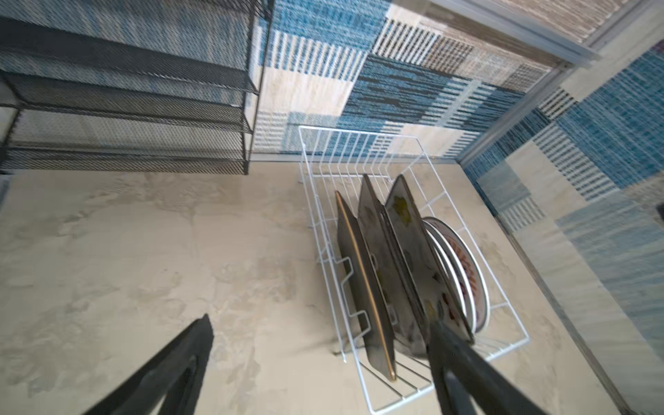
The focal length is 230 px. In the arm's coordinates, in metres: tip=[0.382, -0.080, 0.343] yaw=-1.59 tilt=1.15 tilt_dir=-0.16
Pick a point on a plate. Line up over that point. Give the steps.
Plate: pixel (476, 278)
Going straight down, the gripper lands at: (251, 379)
Offset right in the image ≈ 0.297 m
Offset up in the image ≈ 0.106 m
Image right, in the arm's axes = (cos(yaw), sin(yaw)) = (cos(-1.59), sin(-1.59)) = (-0.019, -1.000)
Image up, in the arm's axes = (-sin(yaw), cos(yaw)) = (1.000, -0.019)
Move = offset right * image right + offset up * image up = 0.297 * (-0.019, -1.000) + 0.106 * (1.000, -0.019) = (0.100, -0.299) m
New position = tip + move = (0.382, -0.080) + (0.100, -0.299) = (0.482, -0.379) m
Distance to move = sqrt(0.100^2 + (-0.299)^2) = 0.315 m
Lined up already (within 0.02 m)? 0.315 >= 0.02, so no
